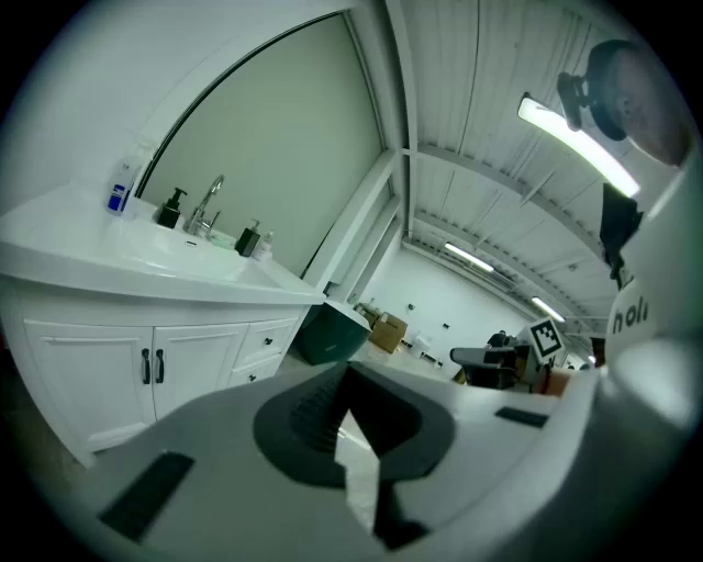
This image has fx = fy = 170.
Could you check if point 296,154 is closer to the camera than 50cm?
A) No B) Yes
A) No

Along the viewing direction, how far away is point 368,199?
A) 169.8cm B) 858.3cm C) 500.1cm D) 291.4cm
A) 169.8cm

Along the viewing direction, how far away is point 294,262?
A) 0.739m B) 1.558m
B) 1.558m

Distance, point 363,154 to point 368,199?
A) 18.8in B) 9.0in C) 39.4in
A) 18.8in

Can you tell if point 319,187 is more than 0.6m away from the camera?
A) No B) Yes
B) Yes

